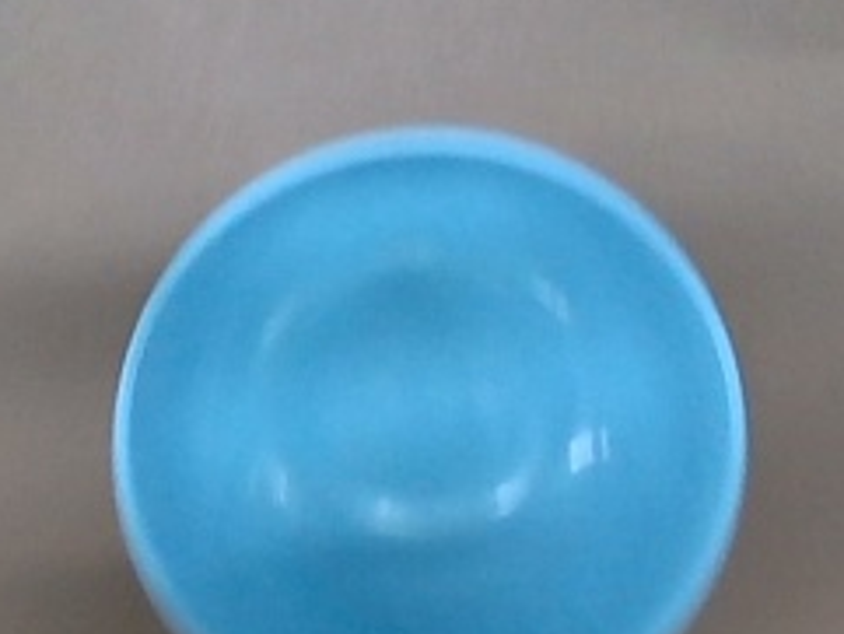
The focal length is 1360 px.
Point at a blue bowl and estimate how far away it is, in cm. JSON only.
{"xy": [432, 411], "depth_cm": 32.5}
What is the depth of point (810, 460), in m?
0.341
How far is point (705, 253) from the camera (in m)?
0.331
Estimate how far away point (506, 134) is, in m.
0.325
